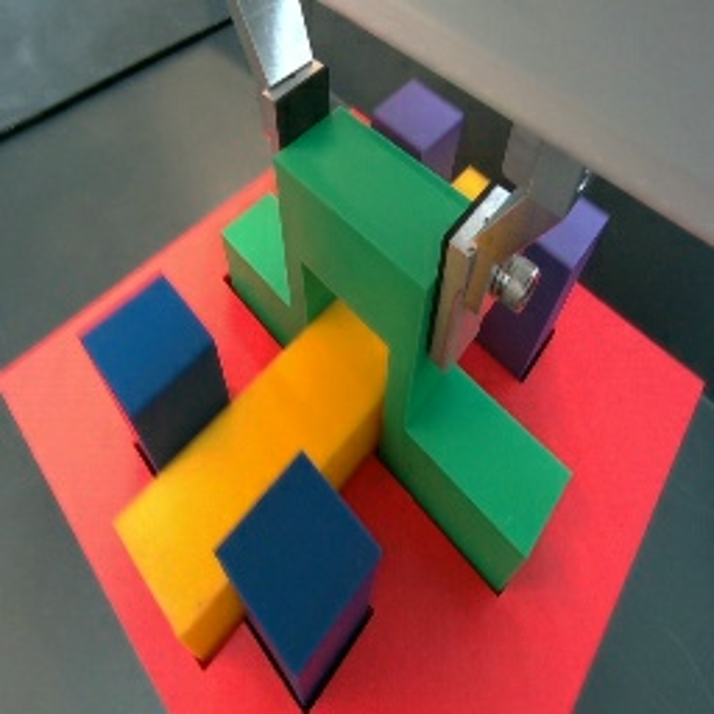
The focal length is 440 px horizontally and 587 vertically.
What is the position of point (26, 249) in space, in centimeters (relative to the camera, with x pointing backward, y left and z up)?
(-29.1, 21.8, 5.4)

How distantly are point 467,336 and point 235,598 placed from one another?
0.097 m

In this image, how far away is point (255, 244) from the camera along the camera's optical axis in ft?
0.624

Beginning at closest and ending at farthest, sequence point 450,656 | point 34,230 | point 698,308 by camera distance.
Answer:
point 450,656
point 698,308
point 34,230

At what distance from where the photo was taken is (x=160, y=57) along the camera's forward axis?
0.405 meters

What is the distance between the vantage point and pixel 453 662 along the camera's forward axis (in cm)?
14.8

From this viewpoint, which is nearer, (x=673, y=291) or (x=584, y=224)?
(x=584, y=224)

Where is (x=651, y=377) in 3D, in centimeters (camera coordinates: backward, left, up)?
(-20.4, -14.3, -0.8)

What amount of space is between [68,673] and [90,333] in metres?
0.127

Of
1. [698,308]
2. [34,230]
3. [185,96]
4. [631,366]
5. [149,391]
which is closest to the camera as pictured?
[149,391]

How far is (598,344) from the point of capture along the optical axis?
0.691 feet

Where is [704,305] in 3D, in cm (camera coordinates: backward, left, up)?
(-24.7, -20.3, 2.2)

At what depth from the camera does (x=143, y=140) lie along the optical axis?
0.348 metres

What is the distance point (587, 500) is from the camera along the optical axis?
176mm

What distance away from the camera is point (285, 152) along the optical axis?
13.5cm

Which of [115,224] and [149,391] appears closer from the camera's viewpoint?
[149,391]

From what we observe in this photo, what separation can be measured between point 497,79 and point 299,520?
86 mm

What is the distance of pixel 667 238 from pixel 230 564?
269mm

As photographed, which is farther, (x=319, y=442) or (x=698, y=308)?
(x=698, y=308)

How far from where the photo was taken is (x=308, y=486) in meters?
0.115

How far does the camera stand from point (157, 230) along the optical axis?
0.305m

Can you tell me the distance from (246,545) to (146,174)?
0.293m
